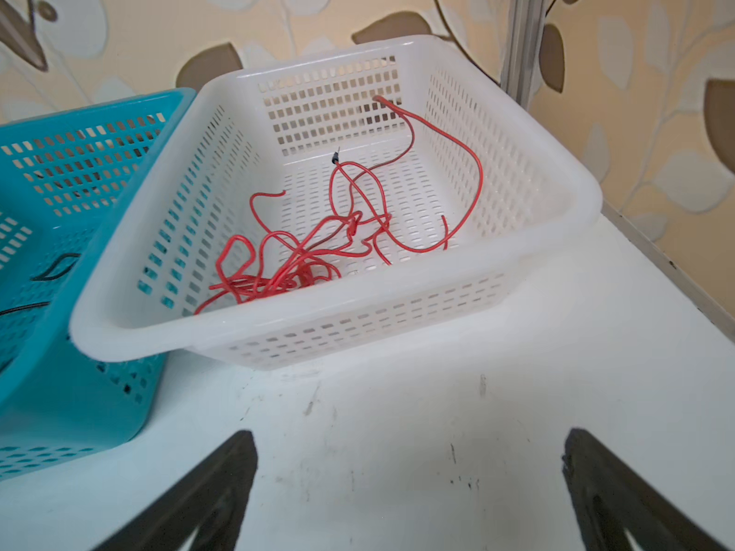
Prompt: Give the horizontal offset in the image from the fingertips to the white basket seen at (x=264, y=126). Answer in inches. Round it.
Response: left by 7 inches

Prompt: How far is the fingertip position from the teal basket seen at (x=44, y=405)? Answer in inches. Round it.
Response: ~7 inches

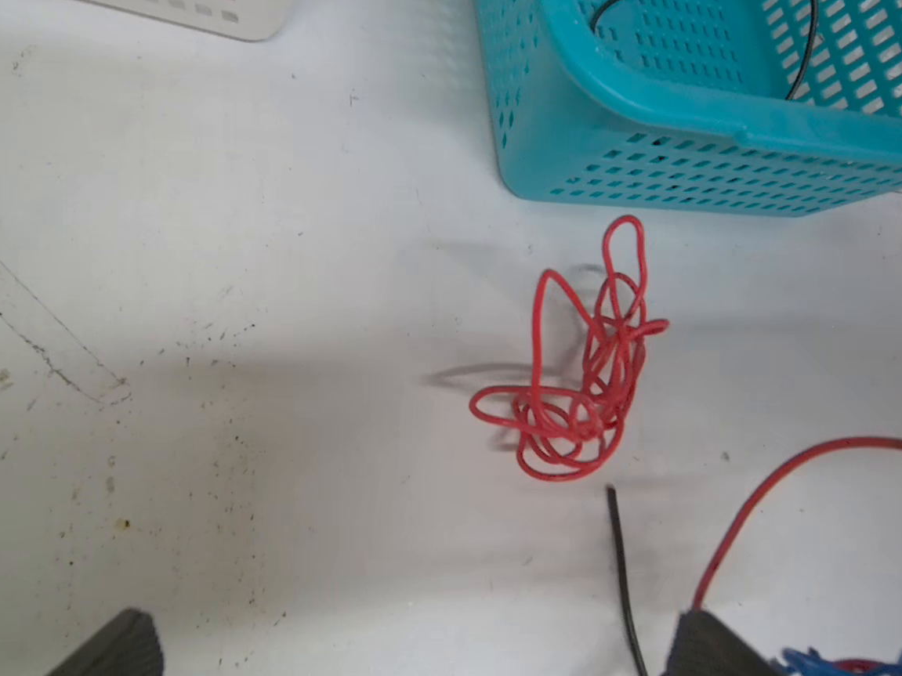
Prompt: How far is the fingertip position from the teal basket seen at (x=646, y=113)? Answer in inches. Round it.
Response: ~5 inches

